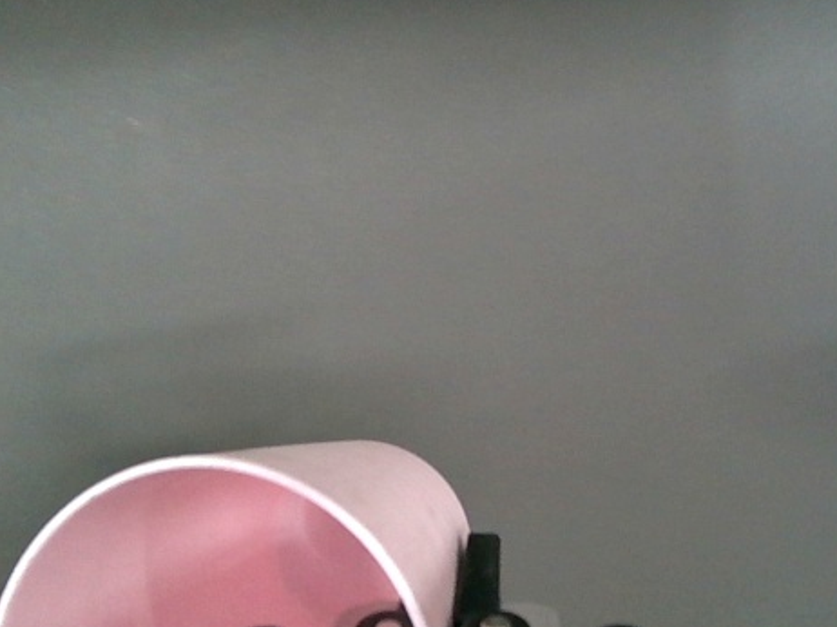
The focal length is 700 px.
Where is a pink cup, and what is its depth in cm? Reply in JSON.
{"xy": [182, 553], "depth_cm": 17.5}
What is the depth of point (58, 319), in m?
0.59
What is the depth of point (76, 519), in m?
0.14
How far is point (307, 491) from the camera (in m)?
0.13
